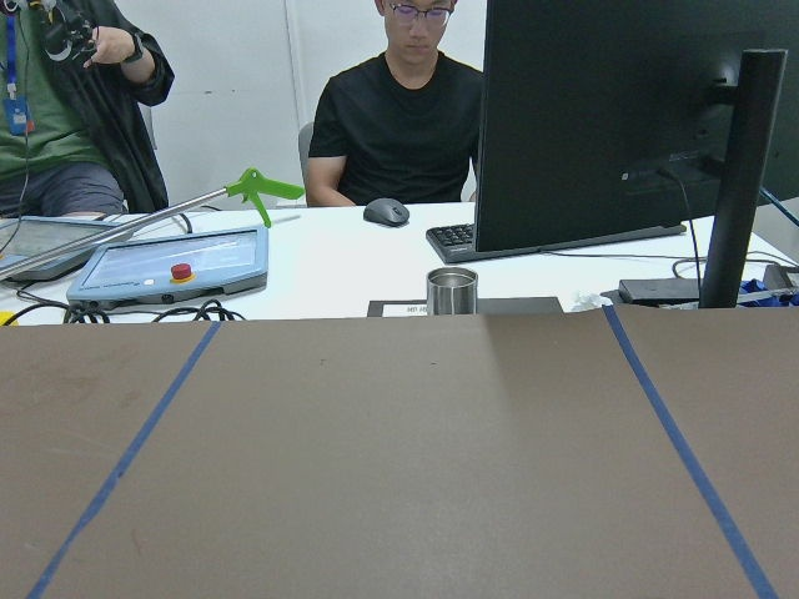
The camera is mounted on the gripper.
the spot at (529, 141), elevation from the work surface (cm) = 15.9
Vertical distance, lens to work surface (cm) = 28.1
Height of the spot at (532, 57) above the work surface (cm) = 24.0
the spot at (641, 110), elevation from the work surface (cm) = 17.9
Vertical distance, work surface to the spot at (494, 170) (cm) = 13.4
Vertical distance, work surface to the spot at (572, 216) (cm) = 6.8
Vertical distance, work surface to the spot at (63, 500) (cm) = 0.0
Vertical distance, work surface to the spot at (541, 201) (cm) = 9.2
